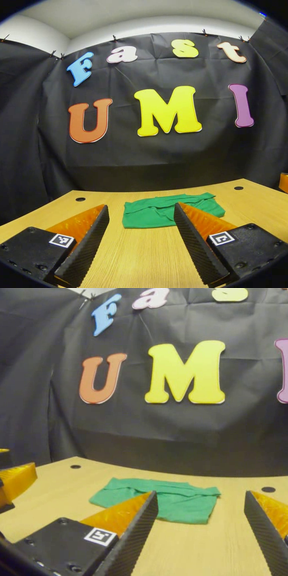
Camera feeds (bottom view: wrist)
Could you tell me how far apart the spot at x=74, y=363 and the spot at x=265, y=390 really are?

1091 mm.

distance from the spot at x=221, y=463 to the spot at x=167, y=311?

921 mm.

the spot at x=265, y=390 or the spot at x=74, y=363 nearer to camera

The spot at x=265, y=390.

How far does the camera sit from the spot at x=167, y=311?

764 mm.

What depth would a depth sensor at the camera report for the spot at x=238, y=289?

567 mm.

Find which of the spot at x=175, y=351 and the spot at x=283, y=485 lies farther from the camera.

The spot at x=175, y=351.

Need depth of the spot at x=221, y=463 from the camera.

688 mm.

